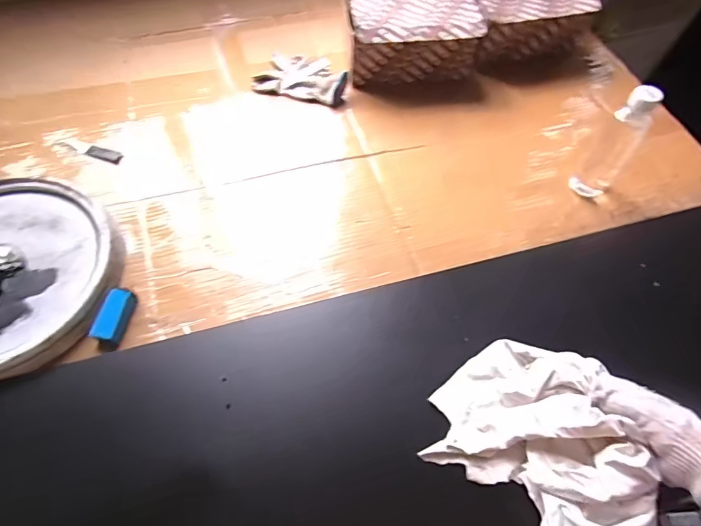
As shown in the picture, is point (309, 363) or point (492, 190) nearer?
point (309, 363)

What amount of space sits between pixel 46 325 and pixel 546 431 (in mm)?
588

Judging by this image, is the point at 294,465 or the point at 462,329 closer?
the point at 294,465

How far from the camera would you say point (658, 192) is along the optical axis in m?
0.738

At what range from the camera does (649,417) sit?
415mm

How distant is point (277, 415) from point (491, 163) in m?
0.538

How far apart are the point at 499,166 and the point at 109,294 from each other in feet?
2.066

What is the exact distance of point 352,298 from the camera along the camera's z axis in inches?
26.34

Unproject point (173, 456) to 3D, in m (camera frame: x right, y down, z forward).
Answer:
(-0.211, 0.231, 0.498)

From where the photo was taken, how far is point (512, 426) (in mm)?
466

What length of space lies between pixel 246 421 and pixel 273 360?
90 mm

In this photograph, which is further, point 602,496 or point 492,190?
point 492,190

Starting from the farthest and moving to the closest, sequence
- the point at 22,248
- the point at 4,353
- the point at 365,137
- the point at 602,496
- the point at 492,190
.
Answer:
the point at 365,137, the point at 492,190, the point at 22,248, the point at 4,353, the point at 602,496

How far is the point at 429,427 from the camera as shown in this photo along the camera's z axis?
628 millimetres

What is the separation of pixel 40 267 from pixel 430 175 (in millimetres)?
590

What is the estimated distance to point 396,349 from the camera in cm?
66.1

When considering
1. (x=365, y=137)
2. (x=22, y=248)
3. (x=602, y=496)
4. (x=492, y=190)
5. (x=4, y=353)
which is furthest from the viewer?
(x=365, y=137)

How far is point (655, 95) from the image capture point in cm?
55.4

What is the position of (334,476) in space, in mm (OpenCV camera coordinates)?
(-23, 300, 587)

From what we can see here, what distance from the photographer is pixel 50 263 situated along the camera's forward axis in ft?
1.844

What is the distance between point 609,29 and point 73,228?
1.273 meters

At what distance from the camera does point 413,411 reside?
638 millimetres

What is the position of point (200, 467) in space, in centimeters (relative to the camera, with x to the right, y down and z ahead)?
(-18.2, 25.0, 51.0)
